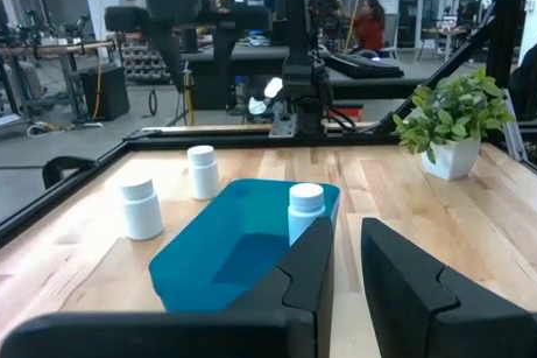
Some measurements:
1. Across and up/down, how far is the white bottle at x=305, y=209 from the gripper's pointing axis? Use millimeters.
left 19 mm, down 115 mm
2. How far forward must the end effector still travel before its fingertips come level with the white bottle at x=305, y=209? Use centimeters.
25.1 cm
